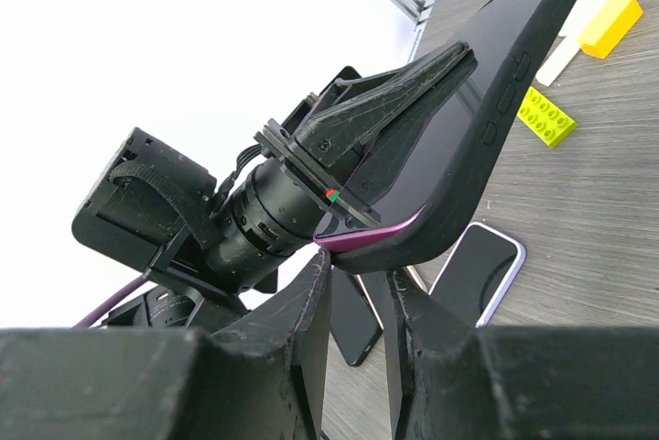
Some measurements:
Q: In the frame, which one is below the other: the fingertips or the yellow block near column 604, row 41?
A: the fingertips
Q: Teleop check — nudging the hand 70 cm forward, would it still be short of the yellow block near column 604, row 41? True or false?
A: false
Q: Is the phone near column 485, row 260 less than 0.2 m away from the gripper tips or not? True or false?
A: false
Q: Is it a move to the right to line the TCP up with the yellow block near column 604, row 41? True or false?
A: true
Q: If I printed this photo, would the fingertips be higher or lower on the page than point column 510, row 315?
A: higher
